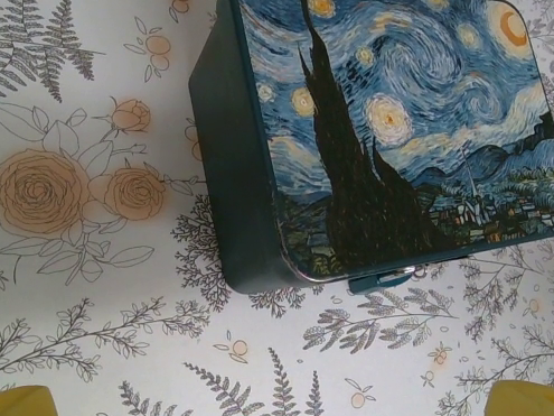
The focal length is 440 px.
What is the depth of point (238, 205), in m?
0.182
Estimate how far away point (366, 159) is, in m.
0.172
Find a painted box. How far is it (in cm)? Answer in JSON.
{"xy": [375, 121], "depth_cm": 17.8}
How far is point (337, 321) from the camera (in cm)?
23.9
